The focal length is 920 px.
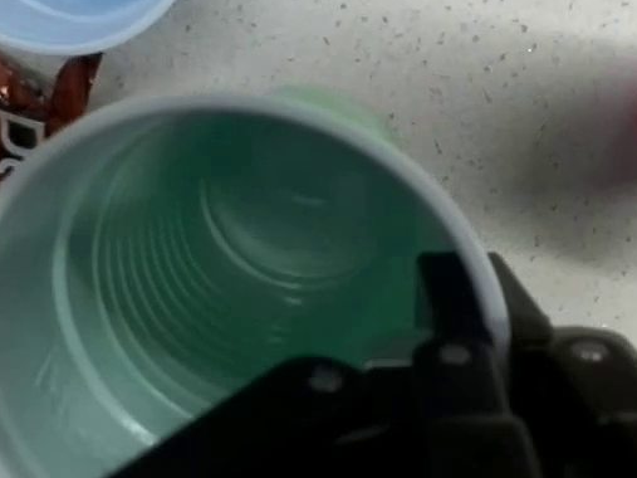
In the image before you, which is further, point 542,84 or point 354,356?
point 542,84

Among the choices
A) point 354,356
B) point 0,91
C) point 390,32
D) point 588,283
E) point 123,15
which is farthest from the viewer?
point 588,283

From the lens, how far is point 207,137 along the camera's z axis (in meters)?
0.22

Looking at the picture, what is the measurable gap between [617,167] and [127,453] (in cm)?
28.4

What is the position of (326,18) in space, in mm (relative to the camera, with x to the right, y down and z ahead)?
(3, -93, 385)

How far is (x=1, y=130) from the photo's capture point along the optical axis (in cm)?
32.4

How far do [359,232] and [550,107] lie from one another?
198 millimetres

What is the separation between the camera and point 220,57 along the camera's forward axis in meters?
0.39

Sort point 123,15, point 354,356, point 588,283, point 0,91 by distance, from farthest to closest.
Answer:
point 588,283
point 0,91
point 123,15
point 354,356

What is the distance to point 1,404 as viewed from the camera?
16.7cm

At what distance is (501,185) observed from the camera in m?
0.41

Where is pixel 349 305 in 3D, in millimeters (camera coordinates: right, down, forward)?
(8, 16, 226)

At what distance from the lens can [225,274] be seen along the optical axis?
0.738 ft

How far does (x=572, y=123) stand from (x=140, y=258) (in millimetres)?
249

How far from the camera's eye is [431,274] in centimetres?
15.8

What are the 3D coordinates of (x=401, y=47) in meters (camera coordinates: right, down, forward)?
(0.035, -0.081, 0.388)

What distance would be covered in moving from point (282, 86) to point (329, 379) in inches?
11.30

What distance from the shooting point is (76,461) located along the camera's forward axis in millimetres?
178

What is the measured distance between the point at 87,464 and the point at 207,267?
5.9 centimetres

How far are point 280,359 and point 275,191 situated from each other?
0.04m

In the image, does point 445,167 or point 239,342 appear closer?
point 239,342

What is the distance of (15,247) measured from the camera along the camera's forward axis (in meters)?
0.17

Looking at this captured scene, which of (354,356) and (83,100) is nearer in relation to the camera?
(354,356)
